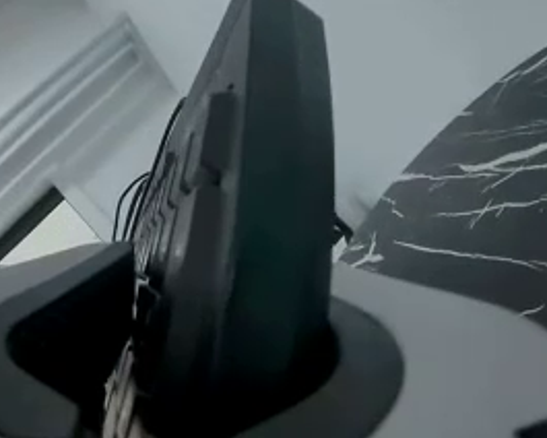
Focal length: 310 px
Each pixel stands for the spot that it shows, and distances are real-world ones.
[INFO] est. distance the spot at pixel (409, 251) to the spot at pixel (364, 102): 54.6 centimetres.
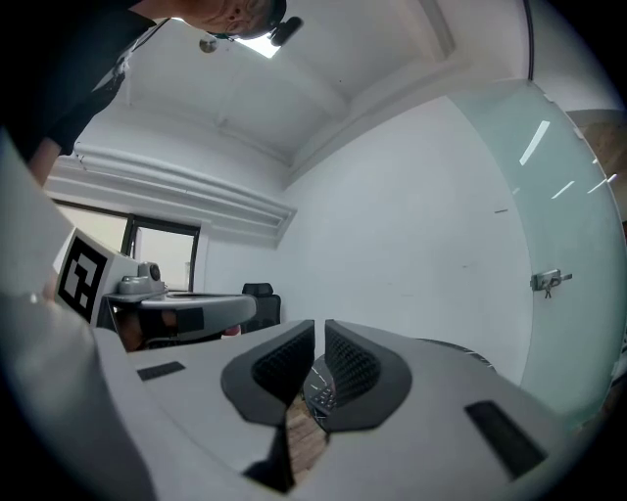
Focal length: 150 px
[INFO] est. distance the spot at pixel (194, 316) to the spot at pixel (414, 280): 105.1 centimetres.
